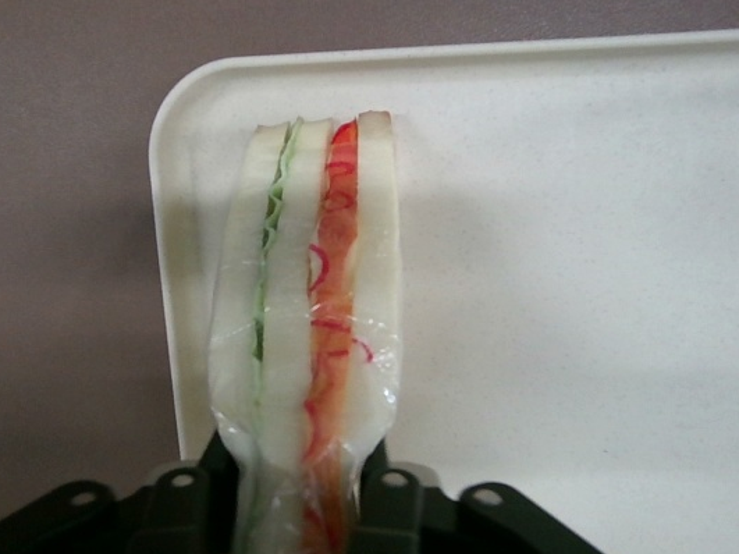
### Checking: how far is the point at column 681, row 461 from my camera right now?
It's about 20.5 centimetres away.

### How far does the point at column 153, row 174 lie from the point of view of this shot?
The point at column 153, row 174 sits about 19.3 centimetres away.

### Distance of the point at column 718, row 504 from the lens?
Roughly 20.7 centimetres.

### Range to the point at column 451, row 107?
Estimated at 18.4 centimetres.

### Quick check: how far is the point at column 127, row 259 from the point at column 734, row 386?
About 23.0 centimetres apart.

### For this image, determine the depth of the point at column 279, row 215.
Somewhere near 14.8 centimetres.

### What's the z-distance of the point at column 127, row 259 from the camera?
Depth: 21.0 centimetres.

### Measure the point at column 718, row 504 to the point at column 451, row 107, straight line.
About 17.6 centimetres.

